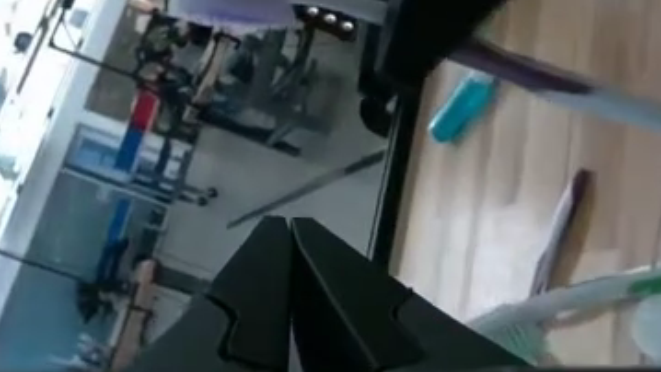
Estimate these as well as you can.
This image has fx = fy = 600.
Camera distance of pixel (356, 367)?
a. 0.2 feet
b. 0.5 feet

a

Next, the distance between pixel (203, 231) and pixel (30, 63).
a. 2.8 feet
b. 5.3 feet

b

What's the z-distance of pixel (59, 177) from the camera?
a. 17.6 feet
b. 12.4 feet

b

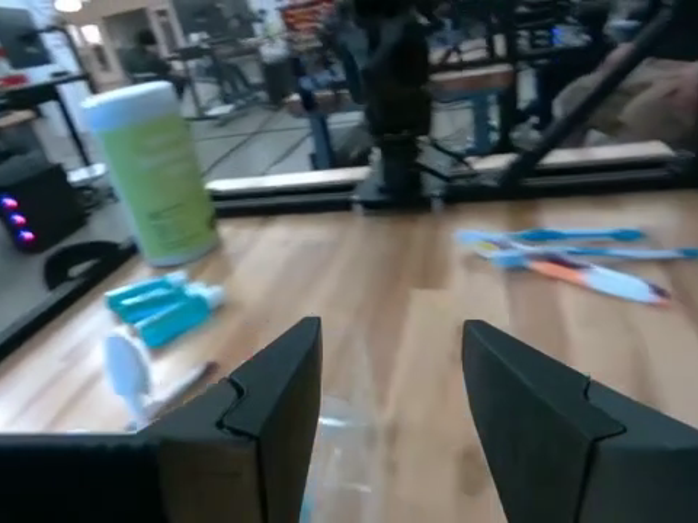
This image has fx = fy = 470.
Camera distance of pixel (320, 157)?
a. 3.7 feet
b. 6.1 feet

b

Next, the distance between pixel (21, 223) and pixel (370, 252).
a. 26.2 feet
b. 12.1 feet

b

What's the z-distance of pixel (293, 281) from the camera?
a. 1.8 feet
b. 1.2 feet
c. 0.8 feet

a

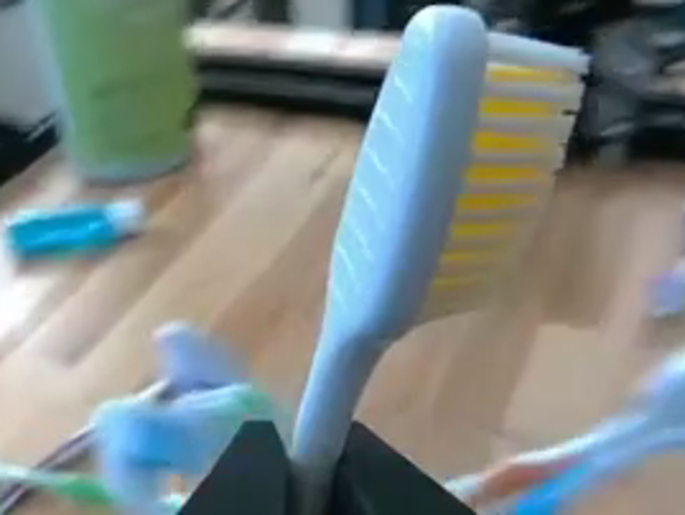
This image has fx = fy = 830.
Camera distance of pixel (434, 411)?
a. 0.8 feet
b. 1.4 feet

b

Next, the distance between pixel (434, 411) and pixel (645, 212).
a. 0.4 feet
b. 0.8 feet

b

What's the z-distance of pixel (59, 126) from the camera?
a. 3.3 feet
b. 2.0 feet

b

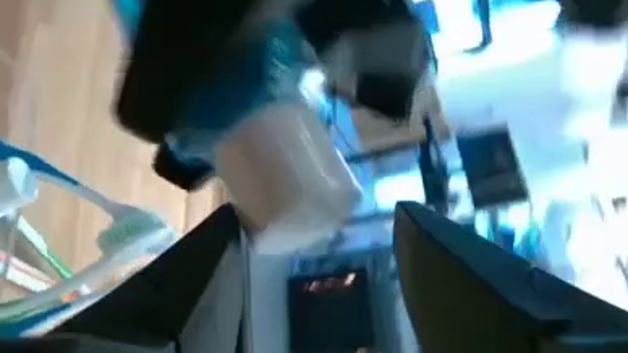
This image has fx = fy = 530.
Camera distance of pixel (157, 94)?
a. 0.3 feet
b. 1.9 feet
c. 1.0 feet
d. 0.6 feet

a

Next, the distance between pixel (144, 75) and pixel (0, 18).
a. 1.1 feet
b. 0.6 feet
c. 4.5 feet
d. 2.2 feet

a

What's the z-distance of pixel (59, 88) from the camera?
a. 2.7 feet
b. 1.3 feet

b

